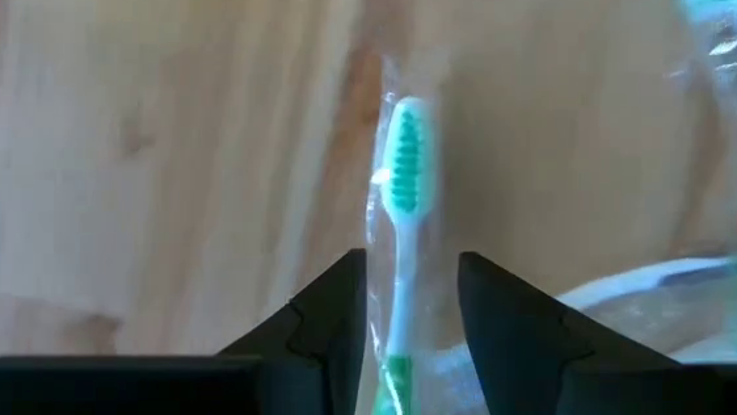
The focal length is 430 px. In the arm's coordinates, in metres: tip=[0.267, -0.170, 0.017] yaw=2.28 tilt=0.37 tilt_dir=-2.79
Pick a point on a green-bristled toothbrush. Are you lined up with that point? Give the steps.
Green-bristled toothbrush: at (400, 243)
Where the gripper would land: (403, 267)
Error right in the image ~ -0.001 m
Error up in the image ~ 0.006 m
Image right, in the arm's axes = (cos(yaw), sin(yaw)) = (cos(2.28), sin(2.28)) = (-0.651, 0.759)
Image up, in the arm's axes = (-sin(yaw), cos(yaw)) = (-0.759, -0.651)
Move = error right * image right + error up * image up = -0.001 * (-0.651, 0.759) + 0.006 * (-0.759, -0.651) = (-0.004, -0.005) m
Goal = tip + move = (0.267, -0.170) + (-0.004, -0.005) = (0.263, -0.175) m
Length of the move = sqrt((-0.004)**2 + (-0.005)**2) = 0.006 m
Lined up (within 0.02 m)? 0.006 < 0.02, so yes
